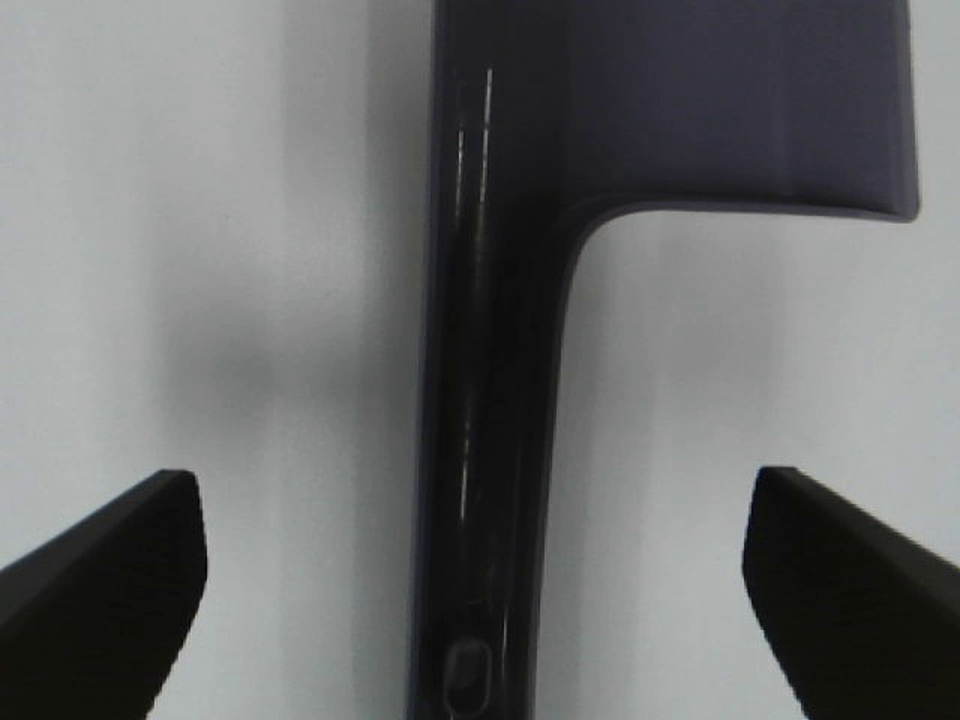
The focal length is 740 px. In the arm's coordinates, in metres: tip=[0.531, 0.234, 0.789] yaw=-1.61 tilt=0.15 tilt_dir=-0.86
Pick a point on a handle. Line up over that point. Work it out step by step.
Handle: at (488, 377)
Spot straight below the gripper: (443, 387)
Offset right in the image ~ 0.011 m
Offset up in the image ~ 0.002 m
Image right, in the arm's axes = (cos(yaw), sin(yaw)) = (cos(-1.61), sin(-1.61)) = (-0.039, -0.999)
Image up, in the arm's axes = (-sin(yaw), cos(yaw)) = (0.999, -0.039)
Move = offset right * image right + offset up * image up = 0.011 * (-0.039, -0.999) + 0.002 * (0.999, -0.039) = (0.002, -0.011) m
New position = tip + move = (0.531, 0.234) + (0.002, -0.011) = (0.533, 0.223) m
Length of the move = sqrt(0.002**2 + (-0.011)**2) = 0.011 m
Lined up before the move (within 0.02 m)? 0.011 < 0.02, so yes
